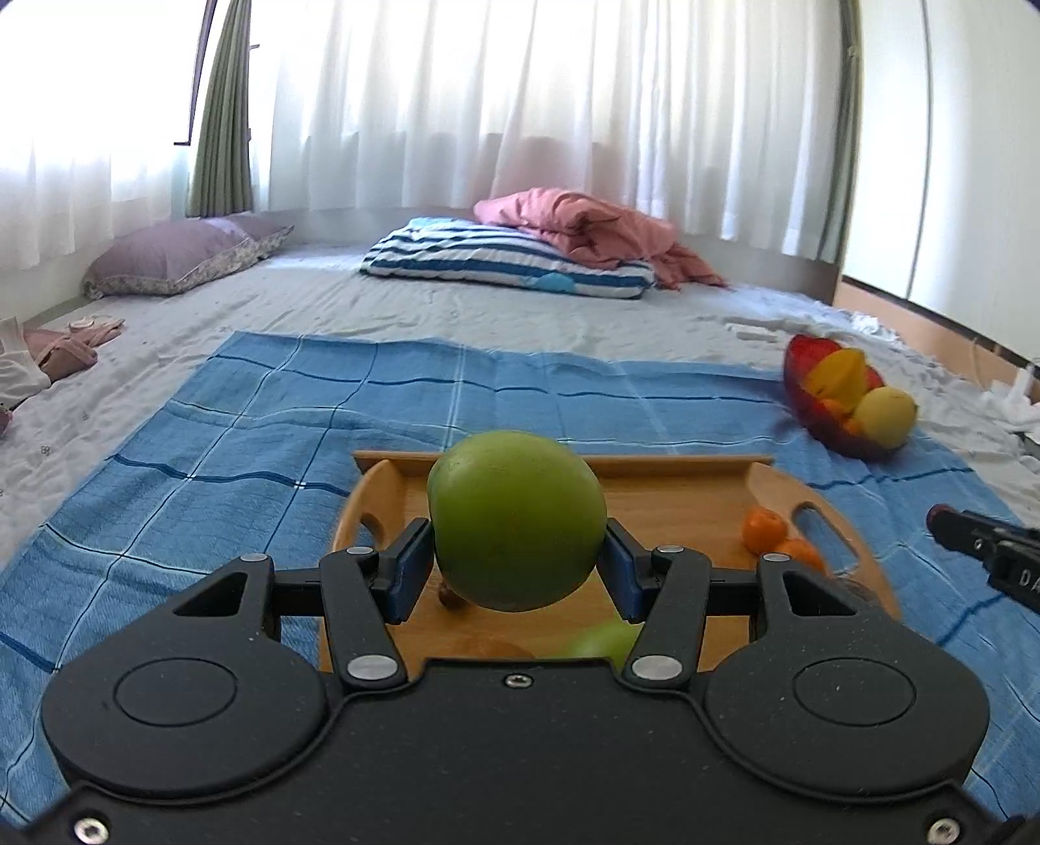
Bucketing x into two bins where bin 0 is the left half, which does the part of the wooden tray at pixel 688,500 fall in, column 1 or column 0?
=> column 1
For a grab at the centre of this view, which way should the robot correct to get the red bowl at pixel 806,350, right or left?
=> right
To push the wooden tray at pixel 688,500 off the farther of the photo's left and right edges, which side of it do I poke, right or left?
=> right
